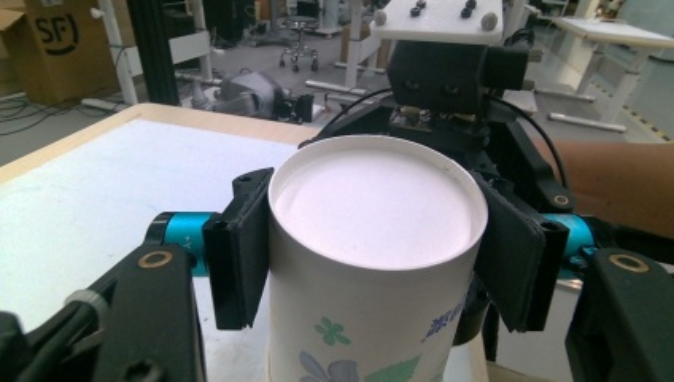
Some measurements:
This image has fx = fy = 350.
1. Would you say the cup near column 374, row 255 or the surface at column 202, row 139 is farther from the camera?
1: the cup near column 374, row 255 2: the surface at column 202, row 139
2
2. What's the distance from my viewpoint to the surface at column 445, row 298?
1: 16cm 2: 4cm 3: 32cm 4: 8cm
4
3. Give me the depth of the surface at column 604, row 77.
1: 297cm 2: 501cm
1
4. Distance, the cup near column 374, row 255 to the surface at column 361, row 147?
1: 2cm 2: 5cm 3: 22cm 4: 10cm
2
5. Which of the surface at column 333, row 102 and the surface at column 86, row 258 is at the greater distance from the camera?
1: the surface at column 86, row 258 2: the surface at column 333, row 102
2
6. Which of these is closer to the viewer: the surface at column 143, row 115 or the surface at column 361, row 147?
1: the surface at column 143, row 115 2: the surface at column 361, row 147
2
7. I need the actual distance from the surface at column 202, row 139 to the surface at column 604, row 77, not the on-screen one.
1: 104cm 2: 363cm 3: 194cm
2
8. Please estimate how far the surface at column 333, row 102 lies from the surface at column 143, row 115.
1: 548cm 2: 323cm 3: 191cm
3
